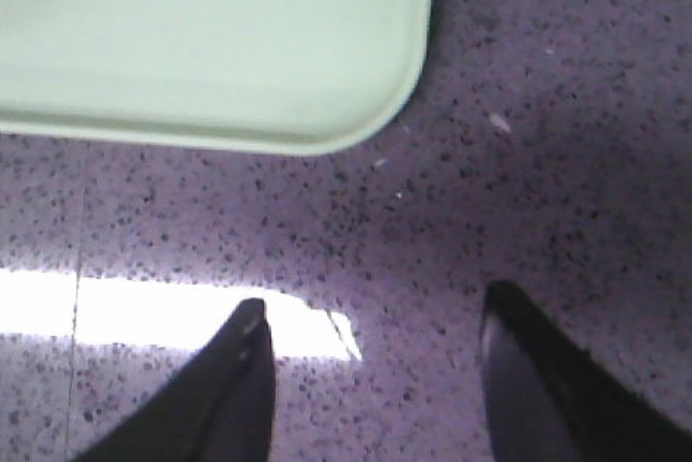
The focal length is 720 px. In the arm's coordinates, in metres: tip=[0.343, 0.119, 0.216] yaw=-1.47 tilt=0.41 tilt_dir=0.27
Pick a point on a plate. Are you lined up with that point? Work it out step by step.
Plate: at (233, 2)
Going straight down, the gripper lands at: (411, 269)
Offset right in the image ≈ -0.050 m
Offset up in the image ≈ 0.080 m
Image right, in the arm's axes = (cos(yaw), sin(yaw)) = (cos(-1.47), sin(-1.47)) = (0.101, -0.995)
Image up, in the arm's axes = (-sin(yaw), cos(yaw)) = (0.995, 0.101)
Move = offset right × image right + offset up × image up = -0.050 × (0.101, -0.995) + 0.080 × (0.995, 0.101) = (0.075, 0.058) m
Target = tip + move = (0.343, 0.119) + (0.075, 0.058) = (0.418, 0.177) m
Length of the move = √(0.075² + 0.058²) = 0.095 m
Lined up (within 0.02 m)? 0.095 ≥ 0.02, so no
